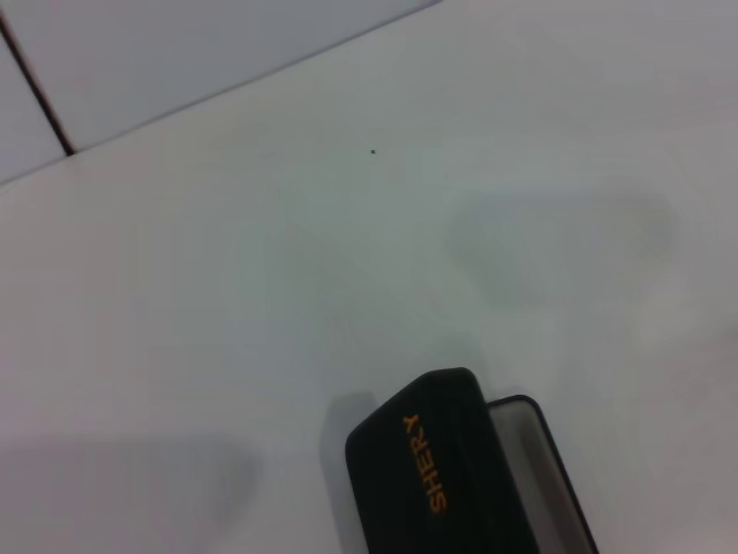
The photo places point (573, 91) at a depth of 0.36m.
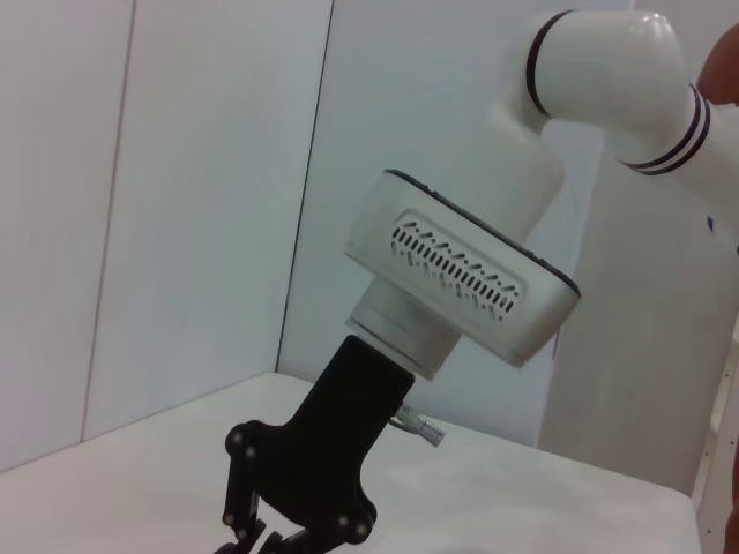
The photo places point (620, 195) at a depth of 1.80m.
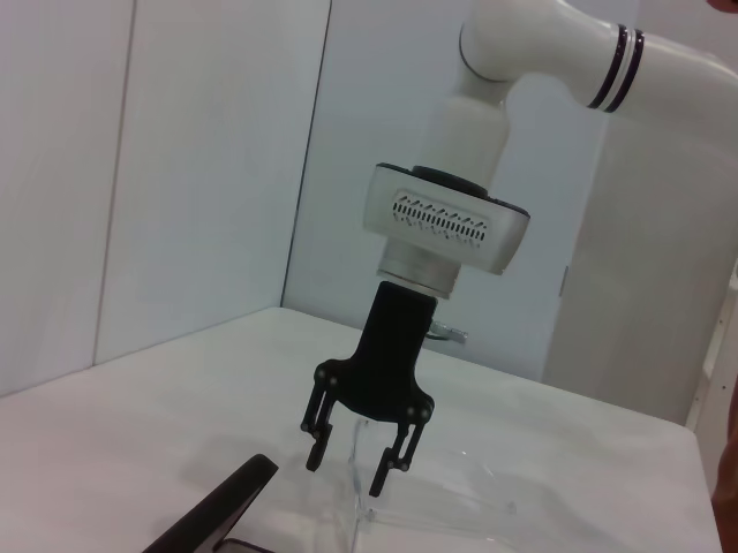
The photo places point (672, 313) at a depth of 1.82m.
